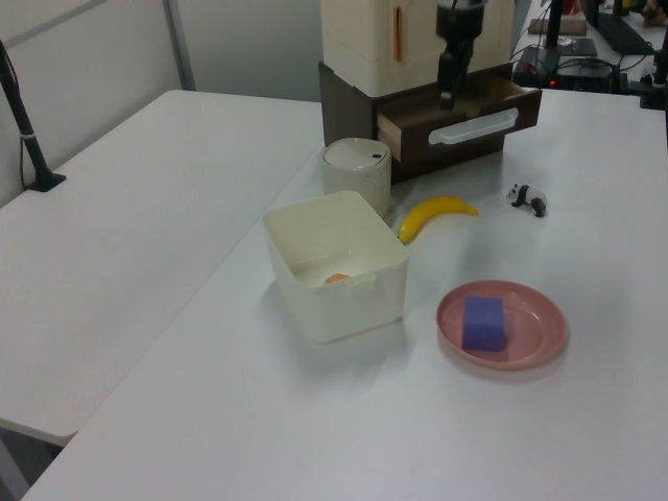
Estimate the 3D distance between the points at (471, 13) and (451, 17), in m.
0.031
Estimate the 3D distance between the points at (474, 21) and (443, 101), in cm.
13.6
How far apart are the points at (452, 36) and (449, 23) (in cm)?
2.0
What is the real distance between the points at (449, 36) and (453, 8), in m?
0.042
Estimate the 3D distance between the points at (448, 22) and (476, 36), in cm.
5.3
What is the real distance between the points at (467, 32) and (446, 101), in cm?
11.5
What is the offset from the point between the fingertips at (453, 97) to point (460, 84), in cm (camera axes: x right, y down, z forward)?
1.8, -3.1, 2.6
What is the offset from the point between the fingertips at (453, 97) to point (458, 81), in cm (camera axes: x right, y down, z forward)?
1.4, -3.4, 2.5
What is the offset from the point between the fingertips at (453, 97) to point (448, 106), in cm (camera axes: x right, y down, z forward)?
-1.8, 2.7, -4.7
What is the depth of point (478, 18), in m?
1.006
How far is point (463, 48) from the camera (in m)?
1.062
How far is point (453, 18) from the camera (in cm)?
100.4
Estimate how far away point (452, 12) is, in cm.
101.4
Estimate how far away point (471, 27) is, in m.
1.007
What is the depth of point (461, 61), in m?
1.048
